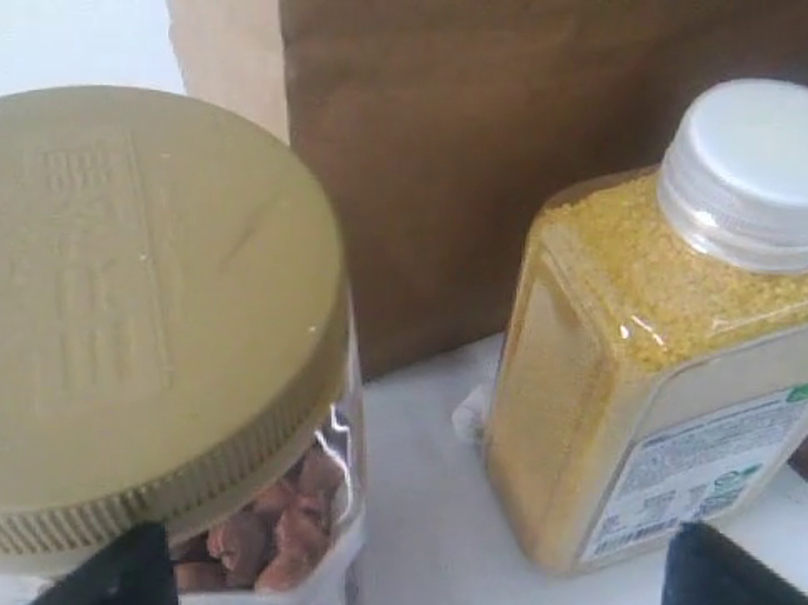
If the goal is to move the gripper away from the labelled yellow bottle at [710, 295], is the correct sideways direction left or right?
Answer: left
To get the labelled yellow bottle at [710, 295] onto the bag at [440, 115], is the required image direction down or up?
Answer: up
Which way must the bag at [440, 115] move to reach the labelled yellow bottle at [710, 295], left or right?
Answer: right
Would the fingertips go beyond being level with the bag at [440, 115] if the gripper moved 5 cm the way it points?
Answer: no
